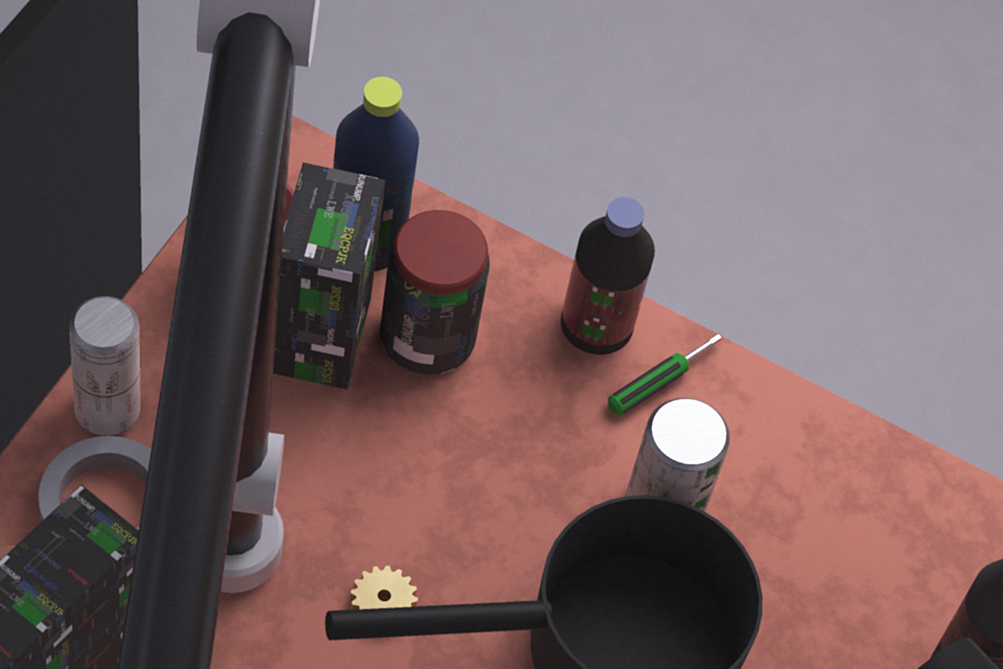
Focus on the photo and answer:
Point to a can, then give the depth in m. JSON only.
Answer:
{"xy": [681, 453], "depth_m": 2.021}

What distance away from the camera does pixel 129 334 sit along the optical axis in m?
2.011

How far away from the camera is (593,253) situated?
210.8cm

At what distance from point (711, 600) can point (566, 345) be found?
0.261 meters

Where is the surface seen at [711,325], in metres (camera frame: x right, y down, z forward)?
(0.244, -0.010, 3.038)

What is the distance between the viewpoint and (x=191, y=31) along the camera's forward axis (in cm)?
318.6

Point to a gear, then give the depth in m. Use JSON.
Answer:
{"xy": [384, 587], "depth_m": 2.054}

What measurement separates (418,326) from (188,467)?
2.432 ft

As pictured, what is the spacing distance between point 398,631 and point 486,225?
466mm

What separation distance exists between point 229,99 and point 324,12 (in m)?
1.751

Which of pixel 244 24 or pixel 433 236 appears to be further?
pixel 433 236

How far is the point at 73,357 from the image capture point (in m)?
2.034

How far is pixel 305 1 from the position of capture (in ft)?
5.000

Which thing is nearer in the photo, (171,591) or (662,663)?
(171,591)

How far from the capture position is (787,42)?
327.8 cm

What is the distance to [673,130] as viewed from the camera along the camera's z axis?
3185mm

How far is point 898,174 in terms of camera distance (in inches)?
125.44

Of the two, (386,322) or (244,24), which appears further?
(386,322)

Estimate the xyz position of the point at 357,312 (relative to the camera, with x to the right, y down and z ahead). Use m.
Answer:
(-0.114, -0.018, 2.079)
